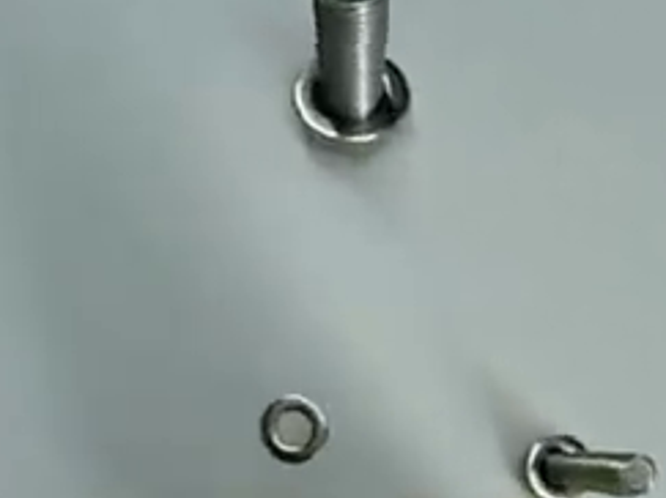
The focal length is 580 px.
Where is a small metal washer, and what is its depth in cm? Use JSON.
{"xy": [294, 406], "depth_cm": 16.3}
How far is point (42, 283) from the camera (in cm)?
16.9
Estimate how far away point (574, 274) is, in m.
0.180
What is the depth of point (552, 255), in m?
0.182
